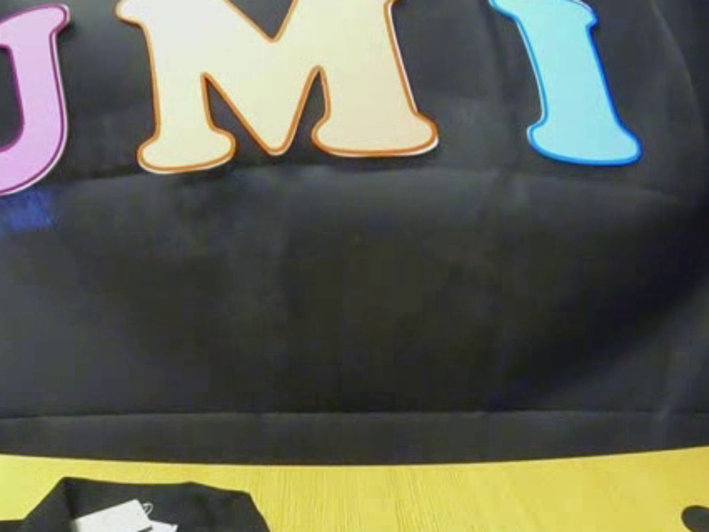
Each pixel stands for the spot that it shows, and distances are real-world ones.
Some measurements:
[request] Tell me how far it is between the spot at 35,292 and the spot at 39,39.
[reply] 407 millimetres.
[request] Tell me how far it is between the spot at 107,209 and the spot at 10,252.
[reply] 149 millimetres.
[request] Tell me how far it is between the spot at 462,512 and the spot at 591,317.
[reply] 409 millimetres.
